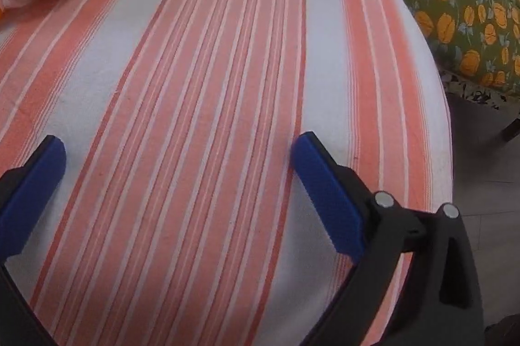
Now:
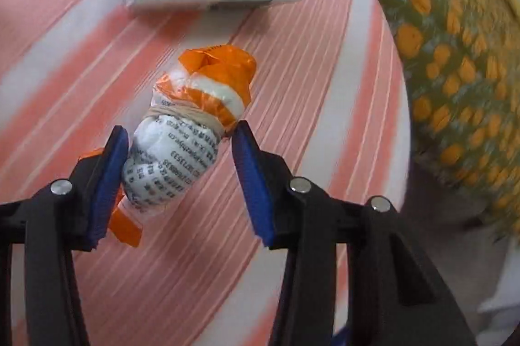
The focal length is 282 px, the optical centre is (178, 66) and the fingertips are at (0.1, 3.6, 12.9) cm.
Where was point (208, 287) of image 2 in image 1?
[239, 269]
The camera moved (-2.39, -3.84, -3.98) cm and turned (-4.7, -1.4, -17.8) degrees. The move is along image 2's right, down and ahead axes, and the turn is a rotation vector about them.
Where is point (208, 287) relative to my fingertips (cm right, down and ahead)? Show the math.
Same point in image 1: (239, 269)
Lens distortion: too large to triangulate
Depth by eye ≈ 11.8 cm
Right of the camera ≈ 1.7 cm
Down from the camera ≈ 12.1 cm
From the fingertips = (right, down, depth) - fingertips = (1.7, 12.1, 11.8) - (0.1, 3.6, 12.9) = (1.6, 8.5, -1.1) cm
Is that point where the fingertips would close? no
